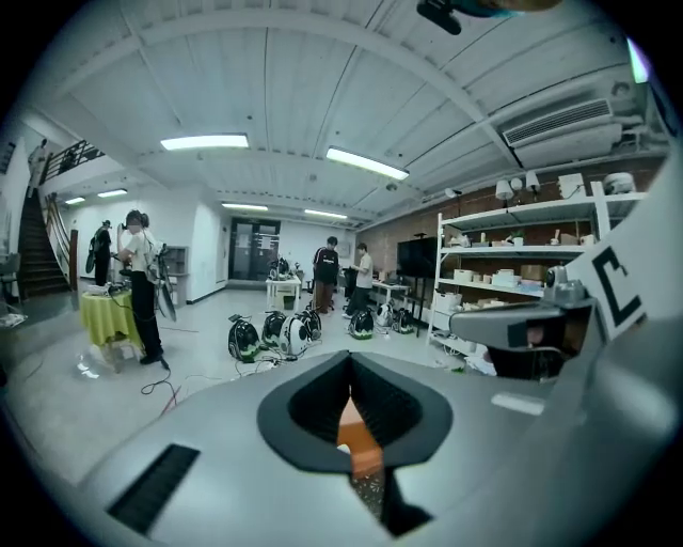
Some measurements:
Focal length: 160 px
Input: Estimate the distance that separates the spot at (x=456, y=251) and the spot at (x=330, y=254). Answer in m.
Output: The distance is about 2.229 m.
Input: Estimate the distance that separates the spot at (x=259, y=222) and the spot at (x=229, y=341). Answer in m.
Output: The distance is about 4.463 m.
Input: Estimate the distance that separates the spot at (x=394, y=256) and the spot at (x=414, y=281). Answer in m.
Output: The distance is about 1.042 m.
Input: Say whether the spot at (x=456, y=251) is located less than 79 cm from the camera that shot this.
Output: no
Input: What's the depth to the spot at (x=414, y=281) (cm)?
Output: Close to 326.8 cm.
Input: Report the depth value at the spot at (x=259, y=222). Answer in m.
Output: Somewhere near 4.913 m.
